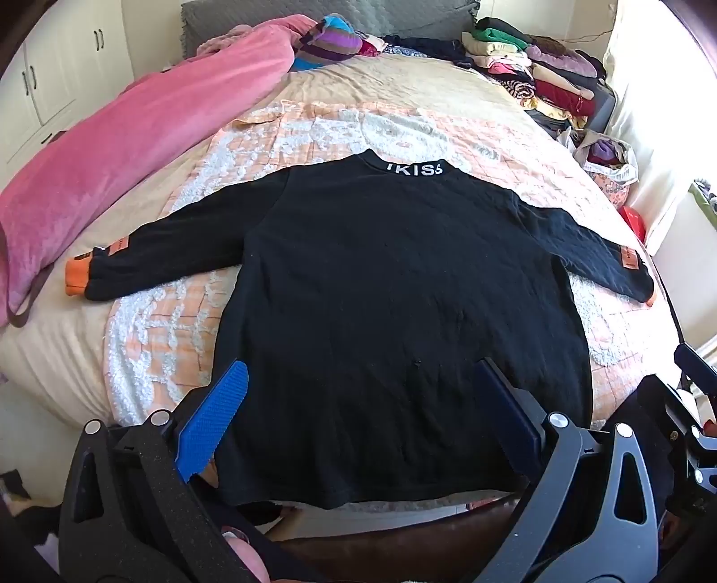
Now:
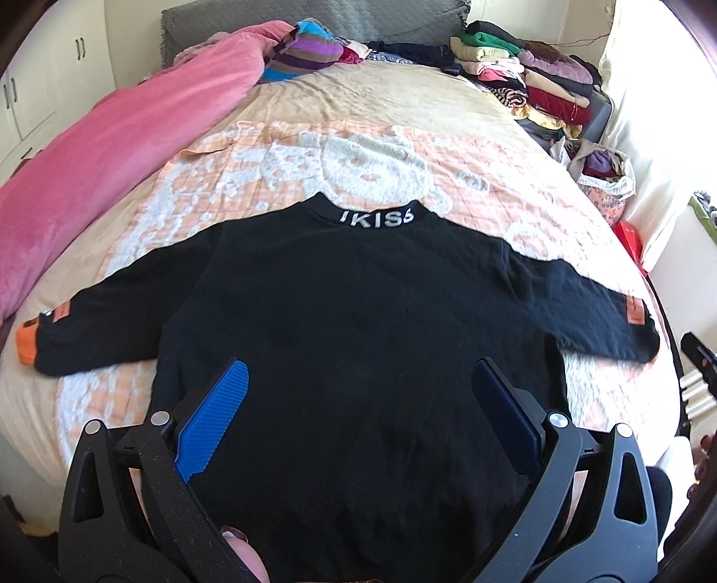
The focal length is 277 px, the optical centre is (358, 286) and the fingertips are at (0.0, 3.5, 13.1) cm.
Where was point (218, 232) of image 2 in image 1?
[287, 173]
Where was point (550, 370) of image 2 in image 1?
[558, 281]
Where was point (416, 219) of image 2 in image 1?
[445, 172]
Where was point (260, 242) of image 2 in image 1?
[325, 181]
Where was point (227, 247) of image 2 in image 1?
[297, 183]
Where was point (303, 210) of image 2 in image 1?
[357, 160]
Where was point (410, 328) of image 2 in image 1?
[447, 241]
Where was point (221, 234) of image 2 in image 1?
[289, 175]
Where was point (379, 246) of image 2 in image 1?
[419, 188]
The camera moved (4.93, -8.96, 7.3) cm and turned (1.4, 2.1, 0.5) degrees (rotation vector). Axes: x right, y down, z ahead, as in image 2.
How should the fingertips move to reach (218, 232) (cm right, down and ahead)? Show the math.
Same point in image 1: (287, 173)
Lens distortion: too large to triangulate
Depth ≈ 29.8 cm
Right of the camera ≈ -16.7 cm
Down from the camera ≈ -6.6 cm
From the fingertips = (right, down, depth) - fingertips = (-16.7, -6.6, 29.8) - (0.0, 3.5, 13.1) = (-16.7, -10.1, 16.7) cm
Between the fingers? no
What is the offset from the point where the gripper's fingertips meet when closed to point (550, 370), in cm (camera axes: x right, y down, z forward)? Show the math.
Same point in image 1: (558, 281)
Lens distortion: too large to triangulate
Depth ≈ 22.8 cm
Right of the camera ≈ 20.1 cm
Down from the camera ≈ 8.7 cm
From the fingertips = (right, down, depth) - fingertips = (20.1, 8.7, 22.8) - (0.0, 3.5, 13.1) = (20.1, 5.2, 9.7) cm
Between the fingers? no
